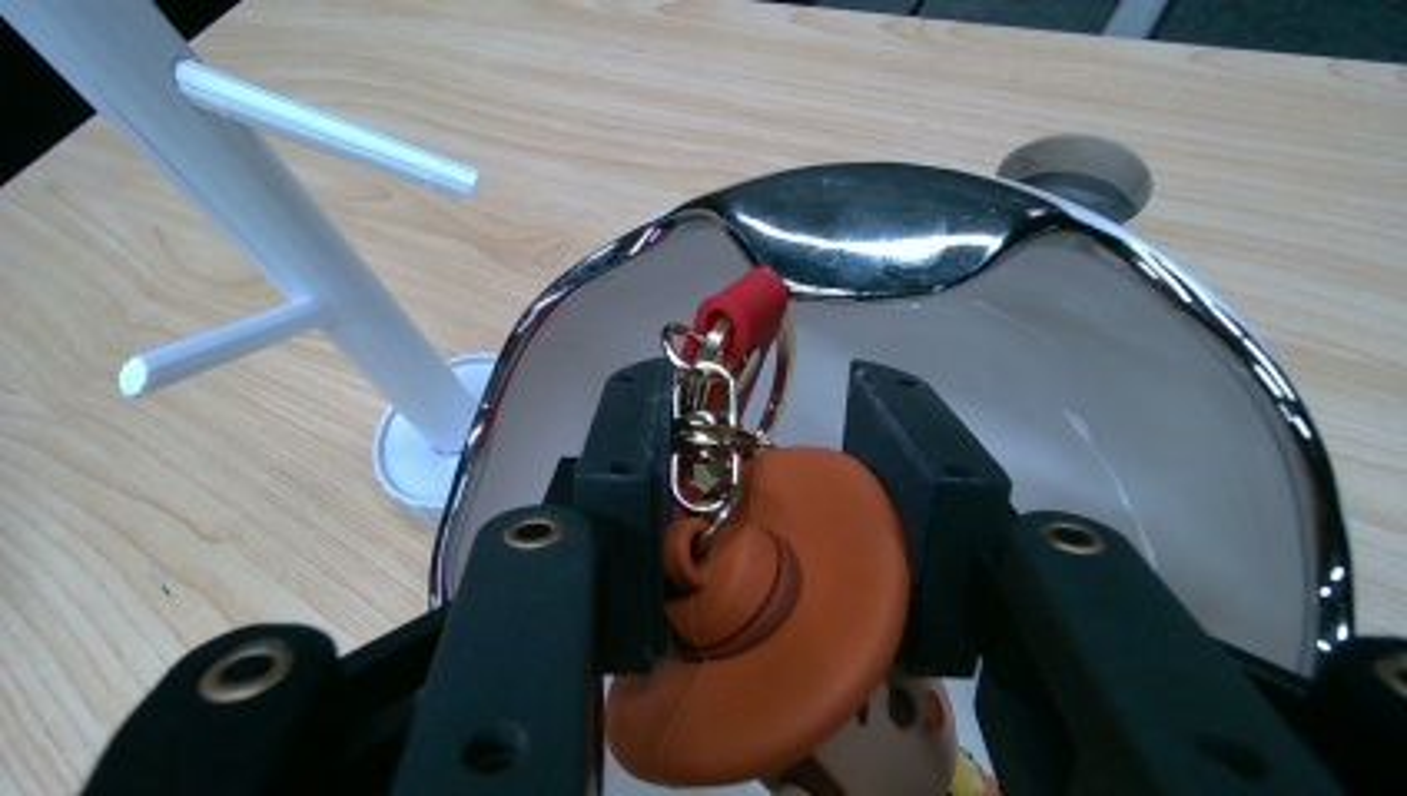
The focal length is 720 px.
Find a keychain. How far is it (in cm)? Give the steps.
Location: (784, 565)
Opposite edges: (676, 521), (905, 556)
Size in the image = sqrt((905 - 676)^2 + (556 - 521)^2) = 232 px
Actual size: about 2.6 cm
Depth = focal length * actual size / size in the image = 720 * 2.6 / 232 = 8.1 cm
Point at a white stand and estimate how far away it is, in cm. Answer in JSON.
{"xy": [111, 41], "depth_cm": 12.0}
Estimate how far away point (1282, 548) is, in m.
0.095
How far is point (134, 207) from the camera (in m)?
0.378
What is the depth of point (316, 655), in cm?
6.1
